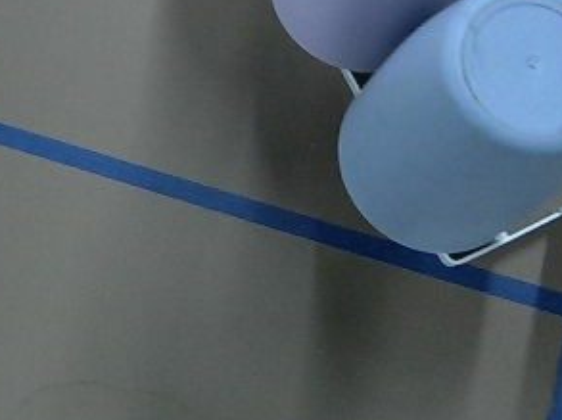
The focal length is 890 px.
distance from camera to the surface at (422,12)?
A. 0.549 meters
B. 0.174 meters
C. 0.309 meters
C

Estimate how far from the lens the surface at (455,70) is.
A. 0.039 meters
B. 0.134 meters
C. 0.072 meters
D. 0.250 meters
D

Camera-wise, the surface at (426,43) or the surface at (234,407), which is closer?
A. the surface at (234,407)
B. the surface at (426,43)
B

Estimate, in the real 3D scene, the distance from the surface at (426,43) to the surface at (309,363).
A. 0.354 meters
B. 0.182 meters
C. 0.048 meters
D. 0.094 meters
B

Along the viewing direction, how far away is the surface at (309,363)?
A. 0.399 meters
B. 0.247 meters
A

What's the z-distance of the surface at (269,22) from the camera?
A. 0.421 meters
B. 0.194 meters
A

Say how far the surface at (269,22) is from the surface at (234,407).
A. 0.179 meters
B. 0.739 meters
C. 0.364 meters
A

